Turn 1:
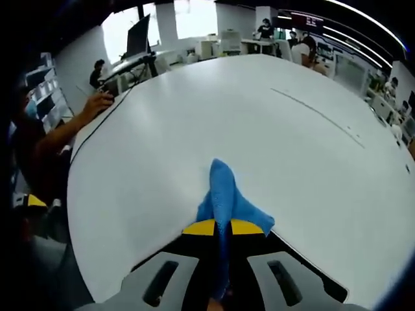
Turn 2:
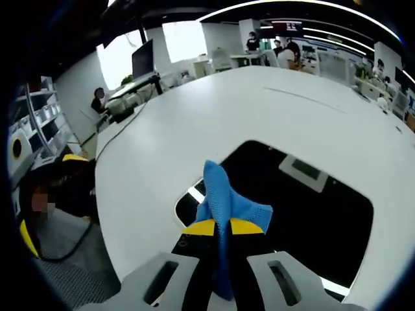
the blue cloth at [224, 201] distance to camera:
4.6 inches
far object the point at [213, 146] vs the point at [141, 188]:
The point at [213, 146]
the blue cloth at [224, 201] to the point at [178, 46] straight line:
223.0 inches
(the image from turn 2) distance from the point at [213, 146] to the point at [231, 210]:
5.1 inches
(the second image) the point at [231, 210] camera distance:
4.6 inches
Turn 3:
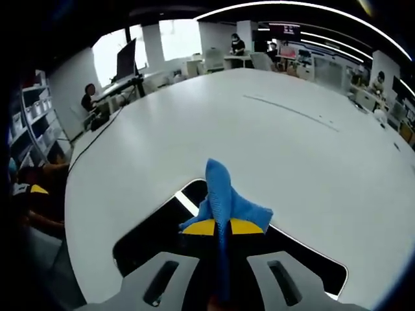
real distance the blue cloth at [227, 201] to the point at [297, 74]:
97.8 inches
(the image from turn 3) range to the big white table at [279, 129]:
9.5 inches
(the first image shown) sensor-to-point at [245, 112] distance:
9.8 inches
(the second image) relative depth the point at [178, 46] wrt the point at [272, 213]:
139.4 inches
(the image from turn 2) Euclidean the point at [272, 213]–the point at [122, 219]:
7.7 inches
